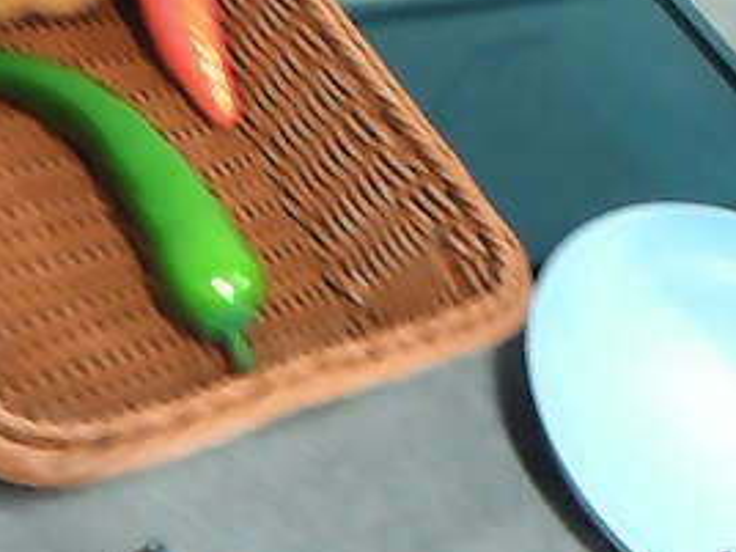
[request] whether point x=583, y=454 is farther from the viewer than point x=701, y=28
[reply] No.
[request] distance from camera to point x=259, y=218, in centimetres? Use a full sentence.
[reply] The estimated depth of point x=259, y=218 from the camera is 45.8 cm.
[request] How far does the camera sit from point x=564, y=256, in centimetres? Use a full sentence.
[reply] The distance between the camera and point x=564, y=256 comes out to 48.0 cm.
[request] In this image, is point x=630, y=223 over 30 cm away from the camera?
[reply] Yes.
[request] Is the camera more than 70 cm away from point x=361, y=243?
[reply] No.
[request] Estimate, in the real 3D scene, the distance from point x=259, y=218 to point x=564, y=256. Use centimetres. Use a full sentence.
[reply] The real-world distance between point x=259, y=218 and point x=564, y=256 is approximately 11.8 cm.
